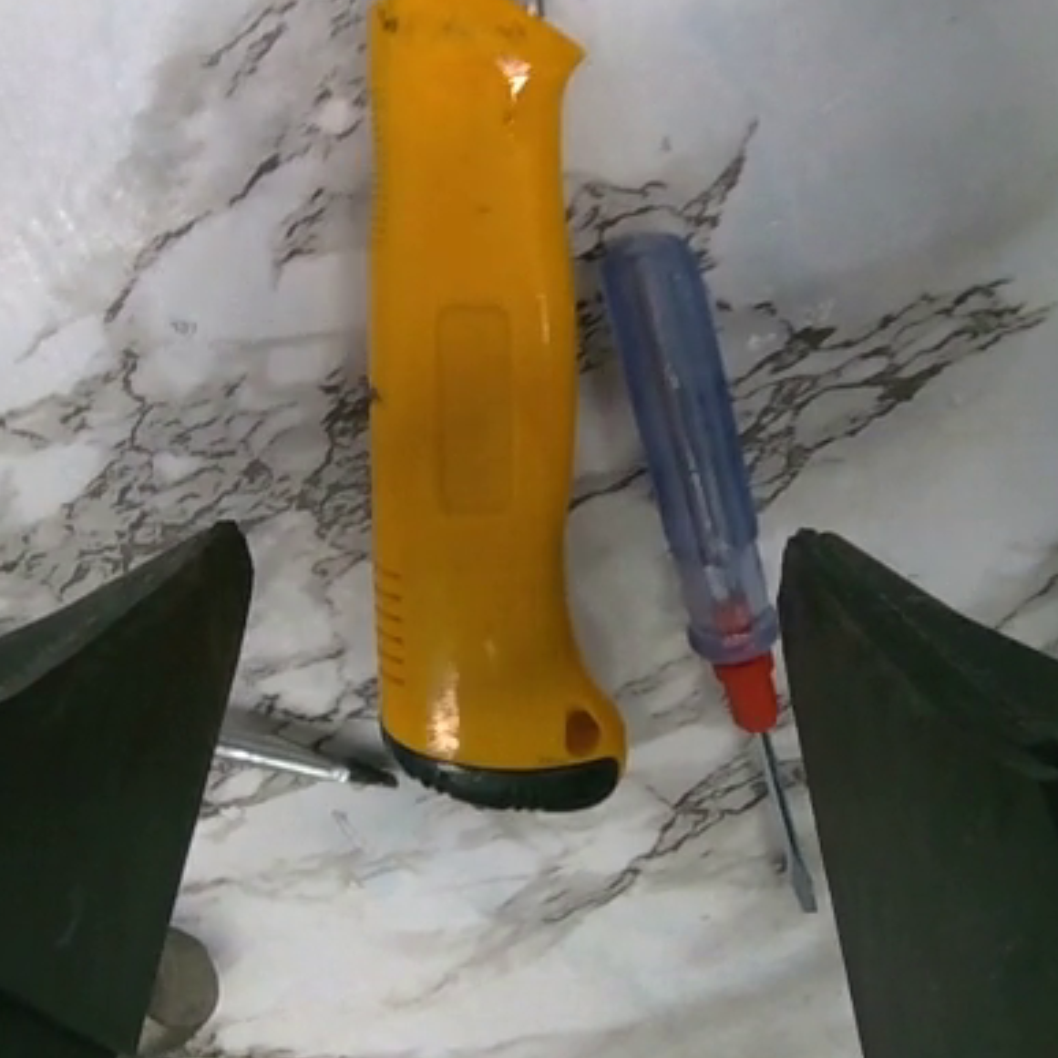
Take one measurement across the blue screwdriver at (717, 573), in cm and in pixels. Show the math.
True size ≈ 1.4 cm
Opposite edges: (680, 583), (760, 563)
Size in pixels = √((760 − 680)² + (583 − 563)²) = 82 px
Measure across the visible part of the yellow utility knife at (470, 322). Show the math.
True size ≈ 2.8 cm
Opposite edges: (371, 329), (573, 316)
Size in pixels = √((573 − 371)² + (329 − 316)²) = 202 px
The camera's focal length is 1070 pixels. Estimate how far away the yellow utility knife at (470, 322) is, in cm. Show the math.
Depth = focal length × true size / size in pixels = 1070 × 2.8 / 202 = 14.8 cm
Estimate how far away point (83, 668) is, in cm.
9.6
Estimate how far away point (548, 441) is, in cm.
15.4
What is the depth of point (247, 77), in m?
0.15
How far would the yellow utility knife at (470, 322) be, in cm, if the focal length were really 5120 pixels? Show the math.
Depth = focal length × true size / size in pixels = 5120 × 2.8 / 202 = 71.0 cm
